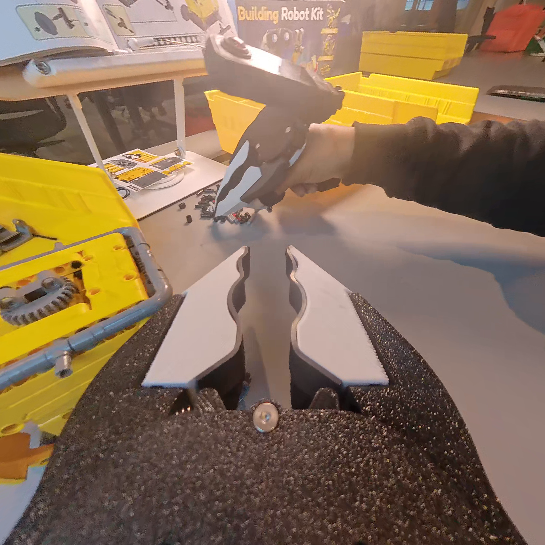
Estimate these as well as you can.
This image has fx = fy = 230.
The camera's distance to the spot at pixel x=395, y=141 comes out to 237 mm.
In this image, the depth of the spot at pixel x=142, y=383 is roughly 63 mm.
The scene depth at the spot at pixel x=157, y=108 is 2249 mm.
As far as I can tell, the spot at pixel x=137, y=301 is 108 mm from the camera.
